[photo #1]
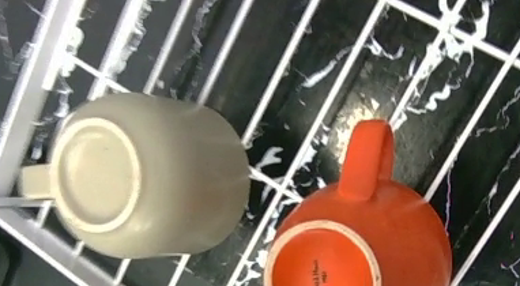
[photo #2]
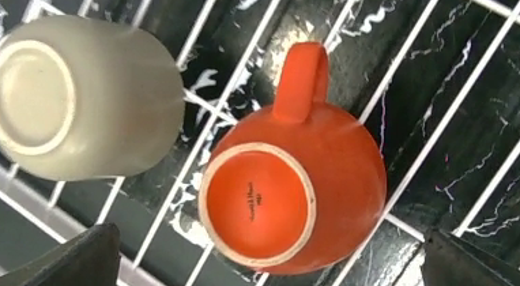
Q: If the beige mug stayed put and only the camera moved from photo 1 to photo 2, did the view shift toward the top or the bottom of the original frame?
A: the bottom
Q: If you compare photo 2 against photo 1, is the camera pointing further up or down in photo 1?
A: up
